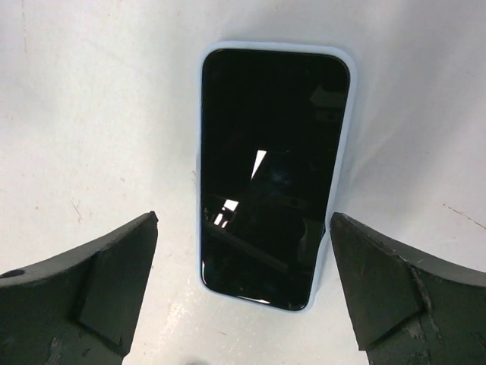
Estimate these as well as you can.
is the phone at <277, 99> over 0.038 m wide
(yes/no) yes
